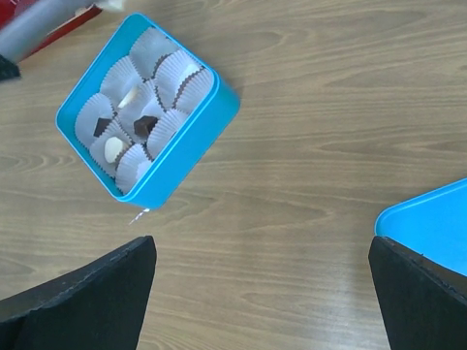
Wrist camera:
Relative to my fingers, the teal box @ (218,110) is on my left.
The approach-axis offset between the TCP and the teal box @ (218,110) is 11.8 inches.
